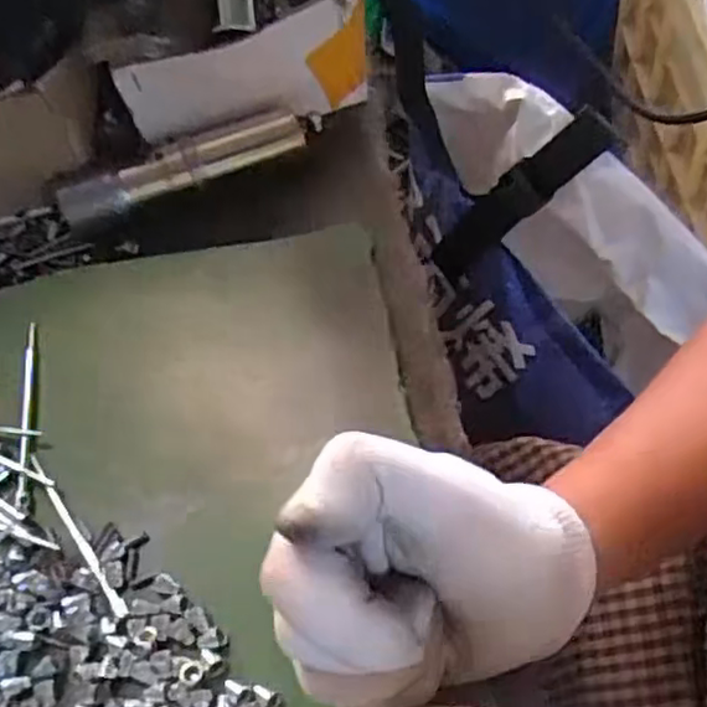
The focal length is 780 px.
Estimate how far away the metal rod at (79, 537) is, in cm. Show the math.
Edge pixels: (32, 456), (124, 617)
Real span ≈ 7.4 cm
Span in the image = √((124 − 32)² + (617 − 456)²) = 185 px
Distance = focal length × real span / span in the image = 780 × 7.4 / 185 = 31.2 cm
